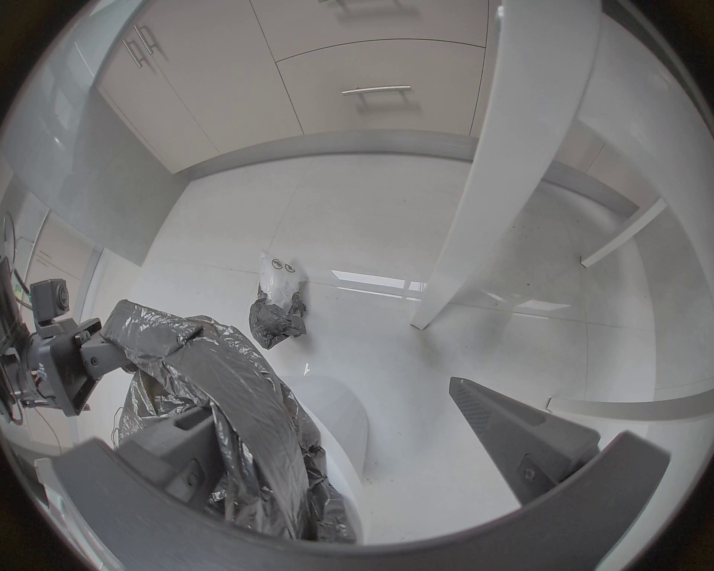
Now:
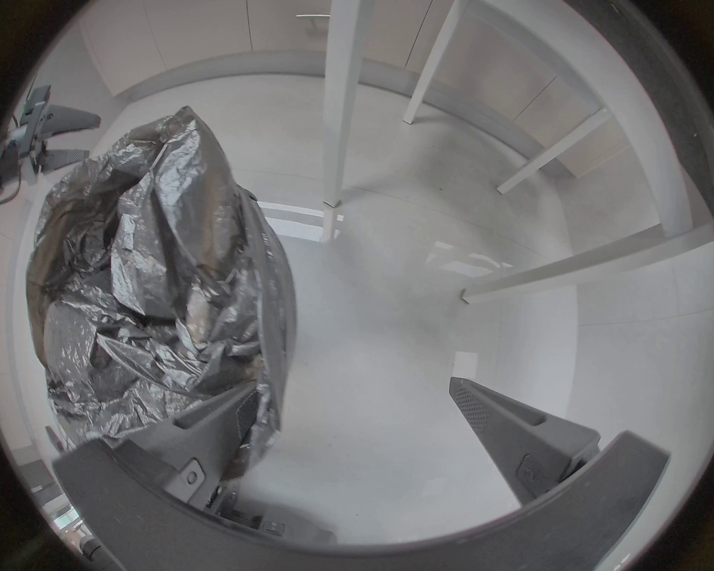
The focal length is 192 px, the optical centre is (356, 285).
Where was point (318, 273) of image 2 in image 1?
[408, 401]
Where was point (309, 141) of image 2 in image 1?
[385, 244]
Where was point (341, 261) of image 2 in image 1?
[431, 389]
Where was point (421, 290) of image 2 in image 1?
hidden
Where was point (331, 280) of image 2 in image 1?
[421, 408]
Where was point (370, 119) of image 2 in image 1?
[444, 205]
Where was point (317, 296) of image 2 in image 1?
[407, 423]
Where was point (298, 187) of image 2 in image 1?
[382, 305]
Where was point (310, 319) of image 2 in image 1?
[399, 443]
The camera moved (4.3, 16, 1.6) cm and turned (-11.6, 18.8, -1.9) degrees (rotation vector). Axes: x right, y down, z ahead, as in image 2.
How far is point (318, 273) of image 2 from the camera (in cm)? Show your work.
In image 1: (408, 401)
Lens distortion: too large to triangulate
Depth by eye ≈ 33.0 cm
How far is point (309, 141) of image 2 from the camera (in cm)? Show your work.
In image 1: (385, 244)
Lens distortion: too large to triangulate
Depth by eye ≈ 37.2 cm
